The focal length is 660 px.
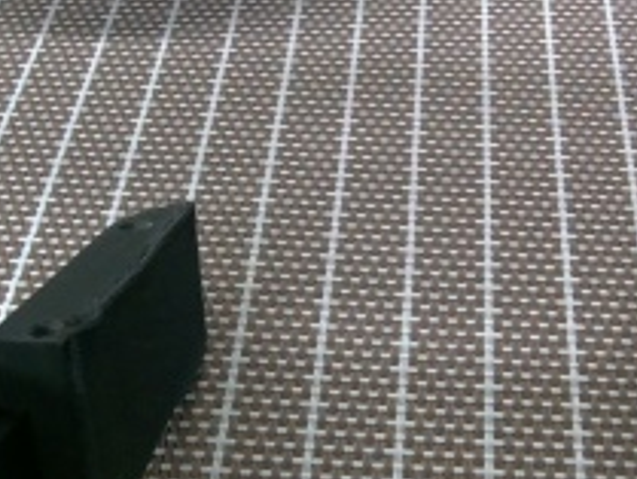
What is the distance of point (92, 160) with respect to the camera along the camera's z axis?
0.409 feet

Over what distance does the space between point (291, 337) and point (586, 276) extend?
4.9 centimetres

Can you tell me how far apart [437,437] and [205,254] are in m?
0.048

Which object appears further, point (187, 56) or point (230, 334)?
point (187, 56)

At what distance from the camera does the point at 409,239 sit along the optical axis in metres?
0.111

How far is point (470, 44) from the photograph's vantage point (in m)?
0.128

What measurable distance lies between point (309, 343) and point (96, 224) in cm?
4.3

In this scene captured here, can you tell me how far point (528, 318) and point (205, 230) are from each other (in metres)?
0.056

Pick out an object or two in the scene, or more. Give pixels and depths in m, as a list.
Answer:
- placemat (434, 324): 0.104 m

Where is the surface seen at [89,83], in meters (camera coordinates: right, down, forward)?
(-0.044, -0.030, 0.133)

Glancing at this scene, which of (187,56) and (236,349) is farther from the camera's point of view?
(187,56)

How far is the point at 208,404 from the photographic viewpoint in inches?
4.04

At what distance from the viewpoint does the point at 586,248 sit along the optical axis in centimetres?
10.7

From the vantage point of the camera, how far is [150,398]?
0.078 metres

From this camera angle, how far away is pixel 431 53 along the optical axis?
0.128 metres

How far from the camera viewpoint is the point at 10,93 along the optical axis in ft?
0.438

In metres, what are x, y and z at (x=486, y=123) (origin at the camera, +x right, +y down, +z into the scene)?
(0.031, -0.022, 0.120)
